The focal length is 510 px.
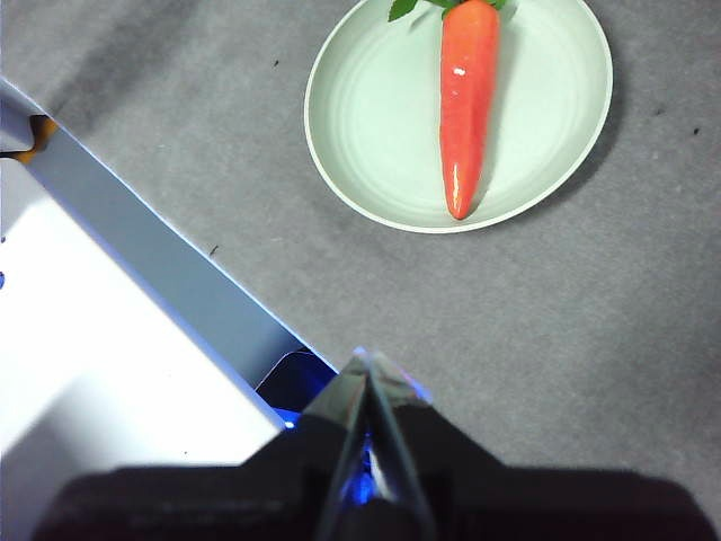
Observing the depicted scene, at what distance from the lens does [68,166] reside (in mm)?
1425

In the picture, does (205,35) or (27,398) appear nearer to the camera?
(27,398)

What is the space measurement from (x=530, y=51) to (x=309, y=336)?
24.6 cm

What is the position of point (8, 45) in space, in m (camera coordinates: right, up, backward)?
(-0.358, 0.222, -0.501)

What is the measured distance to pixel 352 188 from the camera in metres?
0.350

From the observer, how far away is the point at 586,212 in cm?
31.5

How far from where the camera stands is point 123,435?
35.5 cm

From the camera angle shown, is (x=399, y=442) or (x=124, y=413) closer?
(x=399, y=442)

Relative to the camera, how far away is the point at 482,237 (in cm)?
33.0

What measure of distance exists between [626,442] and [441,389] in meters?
0.104

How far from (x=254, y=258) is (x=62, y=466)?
0.200 m

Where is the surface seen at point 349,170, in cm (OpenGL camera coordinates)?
(-1.4, 6.9, -35.9)

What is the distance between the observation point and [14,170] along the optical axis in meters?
0.445

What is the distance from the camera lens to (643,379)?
284 mm

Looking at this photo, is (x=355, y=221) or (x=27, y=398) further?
(x=27, y=398)

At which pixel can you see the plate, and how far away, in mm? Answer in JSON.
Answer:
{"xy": [373, 125], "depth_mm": 370}

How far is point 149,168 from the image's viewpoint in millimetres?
414

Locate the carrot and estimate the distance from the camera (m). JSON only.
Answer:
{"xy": [466, 102], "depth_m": 0.319}

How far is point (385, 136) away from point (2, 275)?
333 mm
